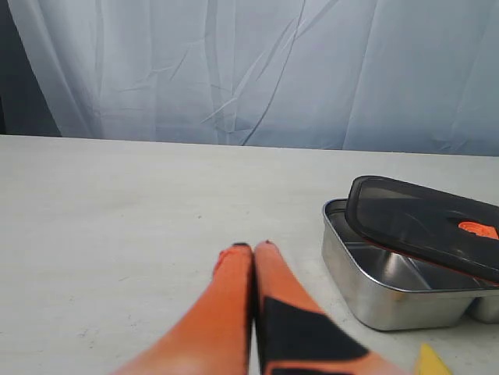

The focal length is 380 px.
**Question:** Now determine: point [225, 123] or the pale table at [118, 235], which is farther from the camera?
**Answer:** point [225, 123]

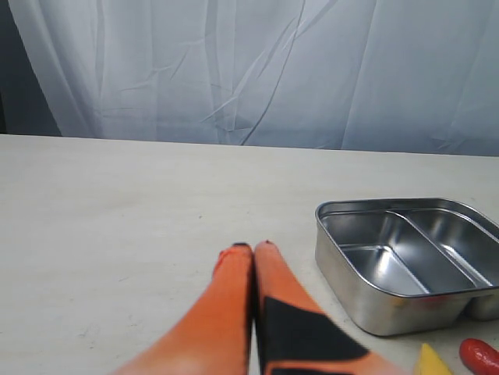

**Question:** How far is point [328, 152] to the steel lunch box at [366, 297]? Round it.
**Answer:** about 0.43 m

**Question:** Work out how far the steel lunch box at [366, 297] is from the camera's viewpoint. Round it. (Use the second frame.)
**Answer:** about 0.34 m

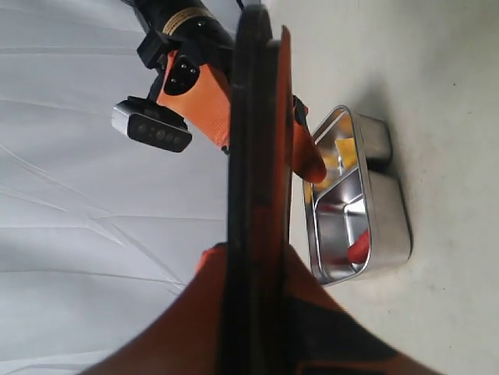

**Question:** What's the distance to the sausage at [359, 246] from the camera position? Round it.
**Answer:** about 0.49 m

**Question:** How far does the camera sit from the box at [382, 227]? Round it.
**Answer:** about 0.41 m

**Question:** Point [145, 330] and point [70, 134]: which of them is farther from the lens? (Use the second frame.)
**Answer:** point [70, 134]

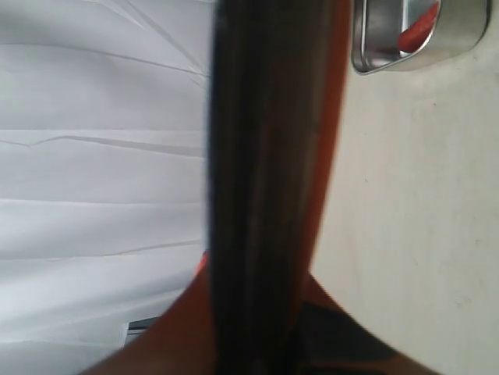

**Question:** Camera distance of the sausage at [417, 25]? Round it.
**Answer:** about 0.41 m

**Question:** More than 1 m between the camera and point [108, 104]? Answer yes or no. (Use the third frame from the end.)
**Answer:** no

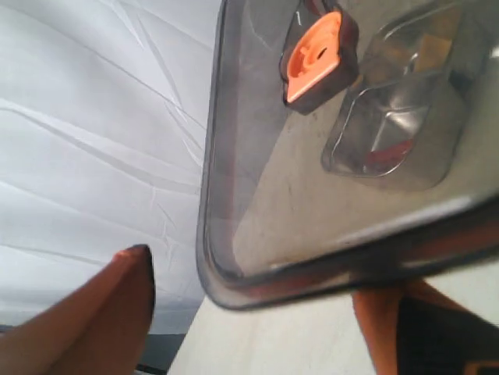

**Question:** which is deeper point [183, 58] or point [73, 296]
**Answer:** point [183, 58]

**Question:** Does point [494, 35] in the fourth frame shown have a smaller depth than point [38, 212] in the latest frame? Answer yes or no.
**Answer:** yes

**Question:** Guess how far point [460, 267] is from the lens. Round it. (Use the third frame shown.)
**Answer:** about 0.37 m

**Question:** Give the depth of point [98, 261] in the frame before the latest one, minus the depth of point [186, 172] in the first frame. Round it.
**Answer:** 0.13 m

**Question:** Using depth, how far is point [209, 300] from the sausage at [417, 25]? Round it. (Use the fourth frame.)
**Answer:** about 0.42 m

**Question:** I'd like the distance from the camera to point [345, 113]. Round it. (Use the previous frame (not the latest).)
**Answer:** about 0.60 m

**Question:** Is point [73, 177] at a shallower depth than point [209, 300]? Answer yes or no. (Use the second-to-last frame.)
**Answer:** no

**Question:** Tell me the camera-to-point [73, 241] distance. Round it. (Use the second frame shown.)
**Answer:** about 0.43 m

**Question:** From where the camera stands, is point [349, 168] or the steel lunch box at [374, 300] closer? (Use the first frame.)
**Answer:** the steel lunch box at [374, 300]

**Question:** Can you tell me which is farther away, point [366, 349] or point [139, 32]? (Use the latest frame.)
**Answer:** point [139, 32]

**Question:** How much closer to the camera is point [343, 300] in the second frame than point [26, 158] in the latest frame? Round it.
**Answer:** 0.30 m

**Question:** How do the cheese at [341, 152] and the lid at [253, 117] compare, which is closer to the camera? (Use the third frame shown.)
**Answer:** the lid

